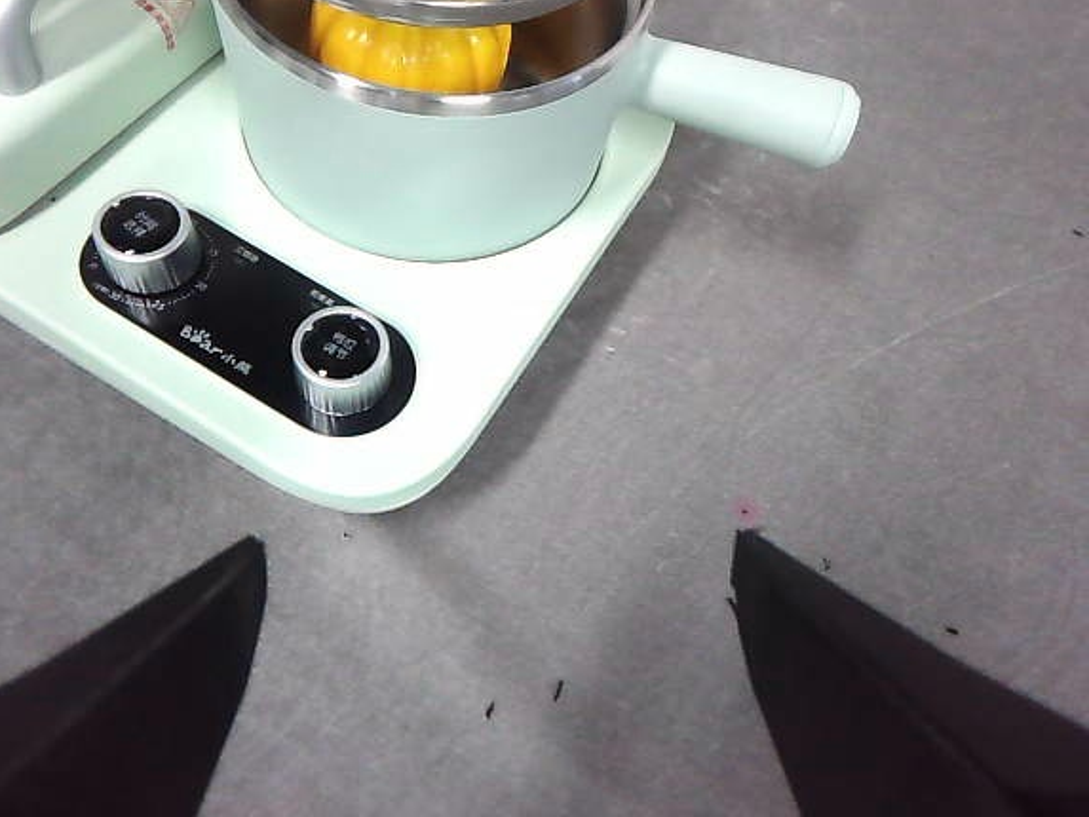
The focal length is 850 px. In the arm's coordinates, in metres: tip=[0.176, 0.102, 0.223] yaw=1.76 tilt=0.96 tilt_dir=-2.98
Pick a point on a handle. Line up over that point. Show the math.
Handle: pixel (799, 114)
Spot straight below the gripper: (461, 779)
Gap right in the image ≈ 0.111 m
Gap up in the image ≈ 0.201 m
Image right, in the arm's axes = (cos(yaw), sin(yaw)) = (cos(1.76), sin(1.76)) = (-0.188, 0.982)
Image up, in the arm's axes = (-sin(yaw), cos(yaw)) = (-0.982, -0.188)
Move = gap right × image right + gap up × image up = 0.111 × (-0.188, 0.982) + 0.201 × (-0.982, -0.188) = (-0.218, 0.071) m
Target = tip + move = (0.176, 0.102) + (-0.218, 0.071) = (-0.042, 0.173) m
Distance to move = √((-0.218)² + 0.071²) = 0.229 m
Lined up before the move (within 0.02 m)? 0.229 ≥ 0.02, so no
